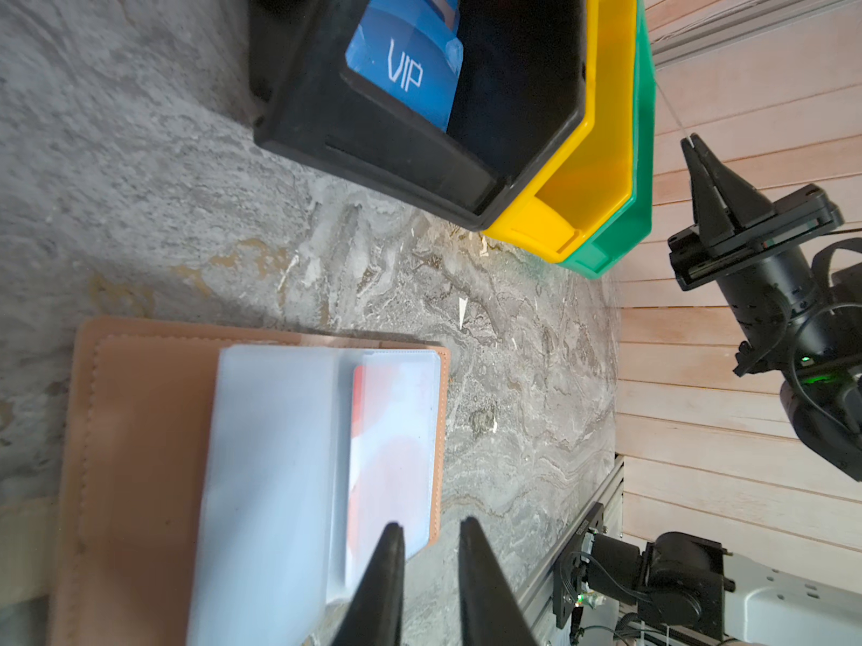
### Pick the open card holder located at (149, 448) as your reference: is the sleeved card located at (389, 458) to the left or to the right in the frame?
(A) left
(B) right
B

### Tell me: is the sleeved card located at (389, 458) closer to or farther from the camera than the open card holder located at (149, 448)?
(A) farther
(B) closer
A

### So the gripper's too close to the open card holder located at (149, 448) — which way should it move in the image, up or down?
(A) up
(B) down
B

